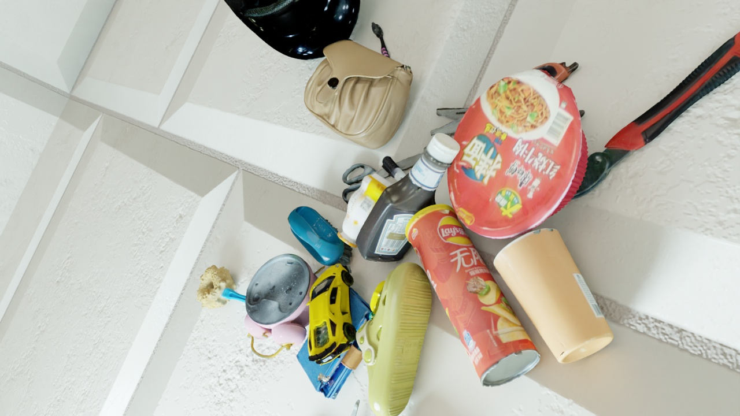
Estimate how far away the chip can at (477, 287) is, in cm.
61.9
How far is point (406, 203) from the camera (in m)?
0.662
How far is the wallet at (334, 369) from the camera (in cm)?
74.5
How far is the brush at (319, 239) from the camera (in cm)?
82.8
